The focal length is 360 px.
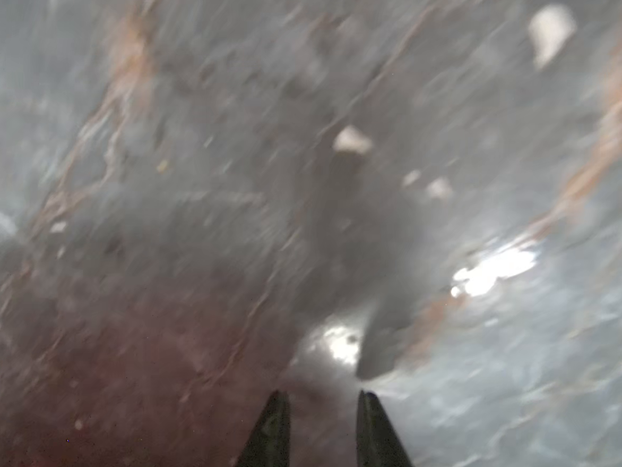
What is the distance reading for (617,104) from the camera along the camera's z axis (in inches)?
2.94

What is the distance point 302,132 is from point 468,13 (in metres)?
0.04

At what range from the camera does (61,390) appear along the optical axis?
12.5 cm

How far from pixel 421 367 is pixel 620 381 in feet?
0.17

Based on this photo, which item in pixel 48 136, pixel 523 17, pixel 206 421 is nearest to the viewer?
pixel 523 17

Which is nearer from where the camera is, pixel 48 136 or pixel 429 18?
pixel 429 18

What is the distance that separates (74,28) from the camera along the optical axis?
85mm

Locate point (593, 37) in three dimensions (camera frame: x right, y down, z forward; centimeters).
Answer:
(6.0, -3.9, 7.1)

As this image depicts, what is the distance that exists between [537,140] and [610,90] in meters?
0.02

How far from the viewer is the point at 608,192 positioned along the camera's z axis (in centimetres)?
8.1

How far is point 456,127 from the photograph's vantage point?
0.08m

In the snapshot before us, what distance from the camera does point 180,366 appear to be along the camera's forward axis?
11.5 cm

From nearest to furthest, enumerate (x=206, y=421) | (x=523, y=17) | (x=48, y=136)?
(x=523, y=17), (x=48, y=136), (x=206, y=421)

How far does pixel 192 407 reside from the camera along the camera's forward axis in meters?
0.12

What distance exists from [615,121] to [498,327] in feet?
0.18

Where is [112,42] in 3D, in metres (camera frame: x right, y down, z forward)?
(-0.048, -0.044, 0.085)

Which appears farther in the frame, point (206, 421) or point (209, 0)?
point (206, 421)

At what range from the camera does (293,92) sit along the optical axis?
3.28 inches

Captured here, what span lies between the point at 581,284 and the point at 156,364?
0.12m

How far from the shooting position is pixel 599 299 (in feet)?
0.30

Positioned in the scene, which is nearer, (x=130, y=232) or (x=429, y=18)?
(x=429, y=18)

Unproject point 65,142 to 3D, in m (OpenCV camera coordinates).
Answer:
(-0.065, -0.023, 0.096)

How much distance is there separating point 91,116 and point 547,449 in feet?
0.51
